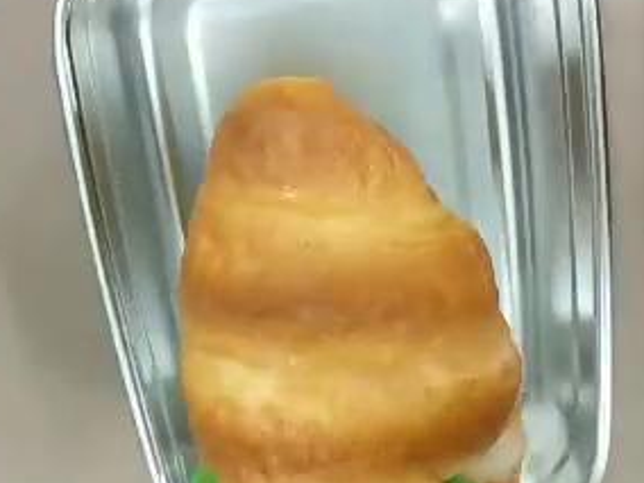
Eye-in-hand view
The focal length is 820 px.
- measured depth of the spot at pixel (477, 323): 0.11 m
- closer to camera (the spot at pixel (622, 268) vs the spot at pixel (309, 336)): the spot at pixel (309, 336)
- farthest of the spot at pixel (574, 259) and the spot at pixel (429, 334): the spot at pixel (574, 259)
